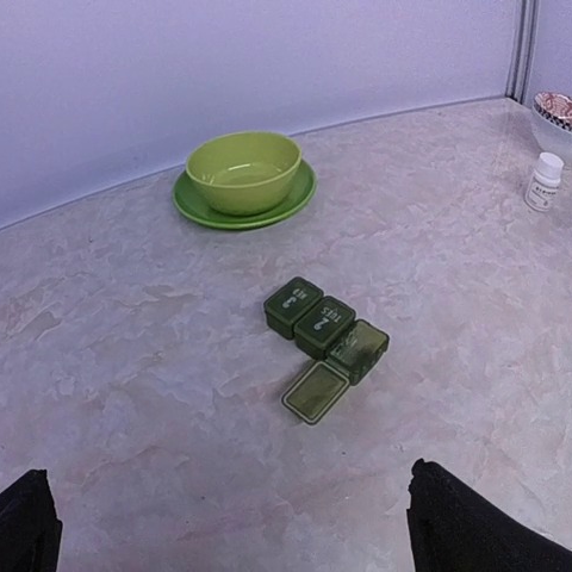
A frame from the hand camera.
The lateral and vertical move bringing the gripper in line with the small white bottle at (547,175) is 331 mm to the right and 42 mm up.
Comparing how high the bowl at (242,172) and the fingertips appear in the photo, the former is higher.
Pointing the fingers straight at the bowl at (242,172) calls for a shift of 18 mm to the right and 3 mm up.
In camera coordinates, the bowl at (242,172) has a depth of 440 mm.
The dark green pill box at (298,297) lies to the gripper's right.
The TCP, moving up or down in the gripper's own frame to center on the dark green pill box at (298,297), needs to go 52 mm down.
